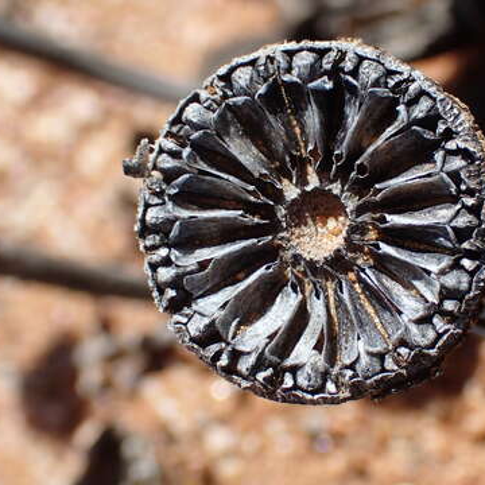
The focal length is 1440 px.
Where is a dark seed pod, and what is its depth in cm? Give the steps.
Location: (319, 222)
Endpoints: (196, 93), (446, 352)
Apparent span = √((446 - 196)² + (352 - 93)²) = 360 px
Actual span ≈ 1.5 cm
Depth = focal length × actual span / apparent span = 1440 × 1.5 / 360 = 6.0 cm
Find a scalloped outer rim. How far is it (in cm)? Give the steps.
Location: (481, 286)
Endpoints: (360, 396), (379, 51)
Apparent span = √((379 - 360)² + (396 - 51)²) = 346 px
Actual span ≈ 1.4 cm
Depth = focal length × actual span / apparent span = 1440 × 1.4 / 346 = 5.8 cm
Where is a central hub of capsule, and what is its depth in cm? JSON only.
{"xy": [315, 224], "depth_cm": 6.0}
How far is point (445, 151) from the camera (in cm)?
5.8
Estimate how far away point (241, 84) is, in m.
0.060
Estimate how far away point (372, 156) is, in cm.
5.9
